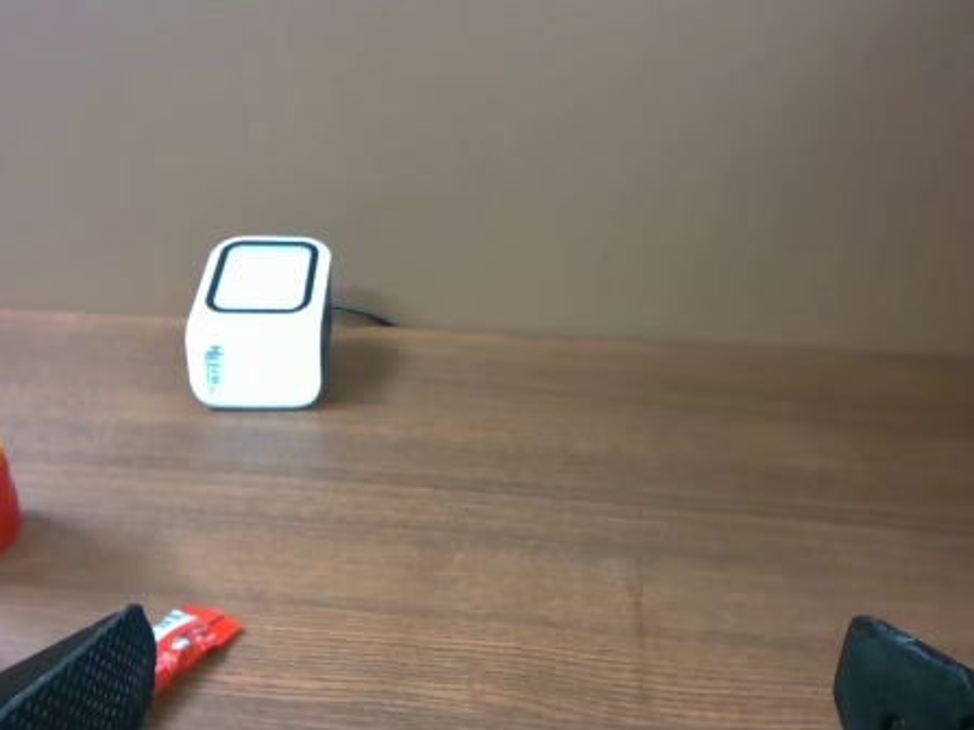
1. Is the white scanner small enough across to fit a 4 centimetres opening?
no
2. Please determine how far apart the white scanner at (258, 317) and the thin red packet at (195, 630) are.
23.2 centimetres
3. What's the camera depth reading for the white scanner?
47.6 centimetres
